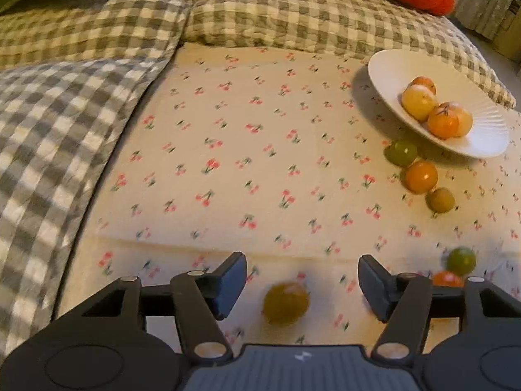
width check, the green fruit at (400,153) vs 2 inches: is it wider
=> no
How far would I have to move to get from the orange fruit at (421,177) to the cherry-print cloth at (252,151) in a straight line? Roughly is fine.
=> It's about 7 inches.
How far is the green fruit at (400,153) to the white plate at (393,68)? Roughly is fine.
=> Just about 6 inches.
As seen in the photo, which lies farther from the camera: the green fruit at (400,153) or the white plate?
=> It would be the white plate.
